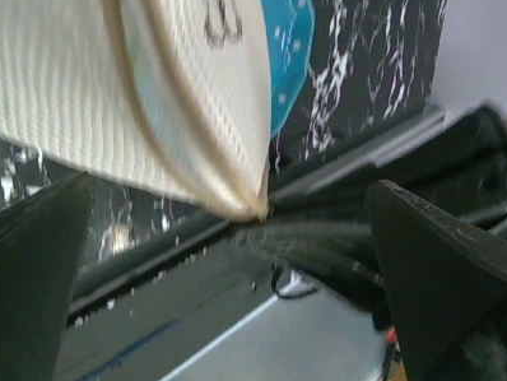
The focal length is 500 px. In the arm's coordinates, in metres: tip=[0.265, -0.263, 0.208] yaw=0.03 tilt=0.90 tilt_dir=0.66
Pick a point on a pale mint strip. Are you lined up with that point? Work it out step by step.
Pale mint strip: pixel (156, 107)
Going straight down, the gripper lands at: (159, 150)
Error right in the image ~ -0.001 m
Error up in the image ~ 0.016 m
Image right, in the arm's axes = (cos(yaw), sin(yaw)) = (cos(0.03), sin(0.03)) = (1.000, 0.030)
Image up, in the arm's axes = (-sin(yaw), cos(yaw)) = (-0.030, 1.000)
Move = error right * image right + error up * image up = -0.001 * (1.000, 0.030) + 0.016 * (-0.030, 1.000) = (-0.001, 0.016) m
Target = tip + move = (0.265, -0.263) + (-0.001, 0.016) = (0.264, -0.247) m
Length of the move = sqrt((-0.001)**2 + 0.016**2) = 0.016 m
Lined up (within 0.02 m)? 0.016 < 0.02, so yes
